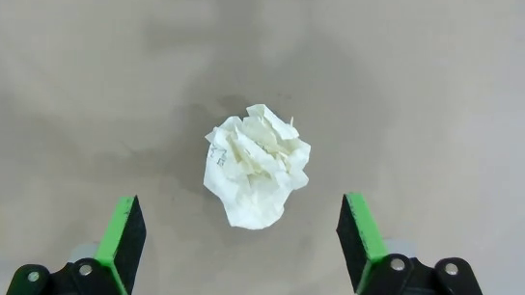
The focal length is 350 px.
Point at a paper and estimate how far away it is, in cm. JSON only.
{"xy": [257, 159], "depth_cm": 15.3}
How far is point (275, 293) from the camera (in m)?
0.201
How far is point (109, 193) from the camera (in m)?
0.181
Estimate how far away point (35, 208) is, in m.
0.180
